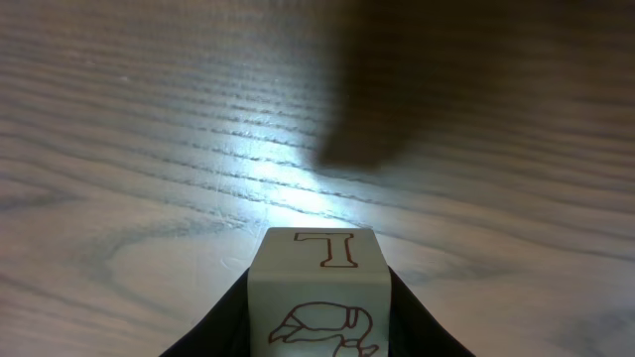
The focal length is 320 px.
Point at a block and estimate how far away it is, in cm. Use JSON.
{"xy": [318, 281], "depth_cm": 7.4}
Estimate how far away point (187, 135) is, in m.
0.12
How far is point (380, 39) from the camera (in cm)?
10.2
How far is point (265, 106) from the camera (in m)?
0.12
